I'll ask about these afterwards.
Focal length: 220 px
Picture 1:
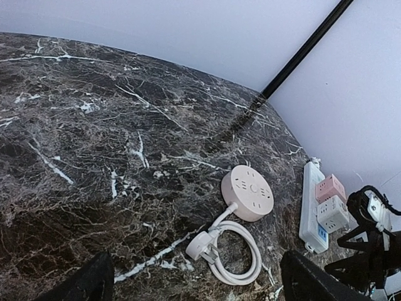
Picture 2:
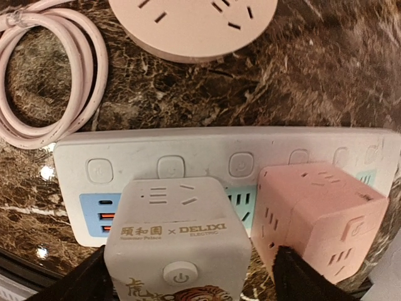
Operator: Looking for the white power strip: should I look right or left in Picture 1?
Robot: Right.
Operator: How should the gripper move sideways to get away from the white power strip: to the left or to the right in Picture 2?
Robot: Right.
